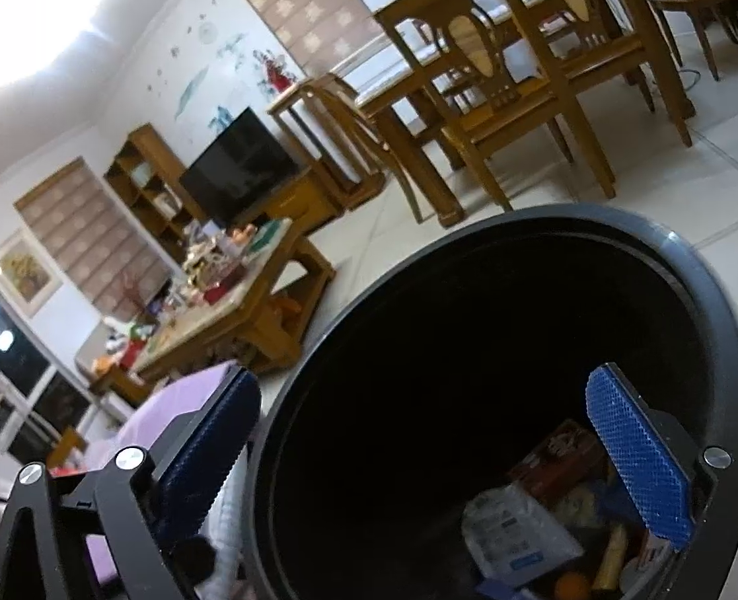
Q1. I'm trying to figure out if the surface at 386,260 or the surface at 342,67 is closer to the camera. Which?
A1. The surface at 386,260.

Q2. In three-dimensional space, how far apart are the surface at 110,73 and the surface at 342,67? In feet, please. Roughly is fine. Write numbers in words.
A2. Nine feet.

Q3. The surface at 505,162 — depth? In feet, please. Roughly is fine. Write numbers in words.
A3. Seven feet.

